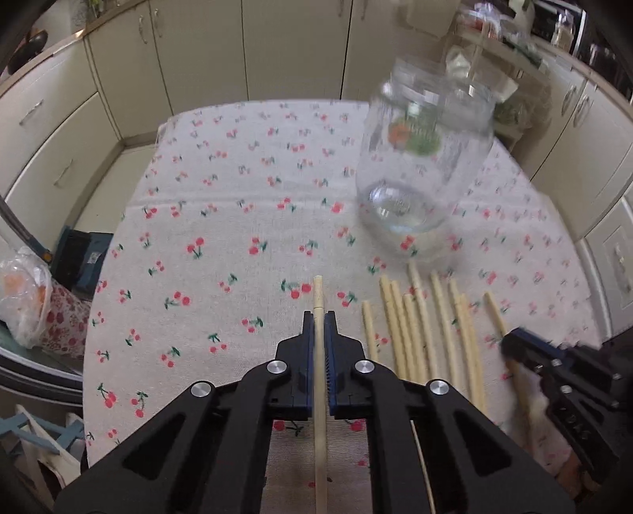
<question>Say which is nearer to the lens: the spot at pixel (331, 229) or the spot at pixel (148, 151).</question>
<answer>spot at pixel (331, 229)</answer>
<question>Distance, the spot at pixel (331, 229) to the spot at pixel (446, 119), in meters? Digits only.</question>
<answer>0.113</answer>
<question>Which one is closer up, the spot at pixel (446, 119) or the spot at pixel (198, 290)?</question>
<answer>spot at pixel (446, 119)</answer>
<question>Does the spot at pixel (496, 151) appear deeper in the image than the spot at pixel (269, 347)?</question>
<answer>Yes</answer>
<question>Depth to the spot at pixel (275, 258), please. In meters, please. Digits only.</question>
<answer>0.165</answer>
<question>dist the spot at pixel (275, 258) to the spot at pixel (198, 290), in meters? Digits only.</question>
<answer>0.057</answer>
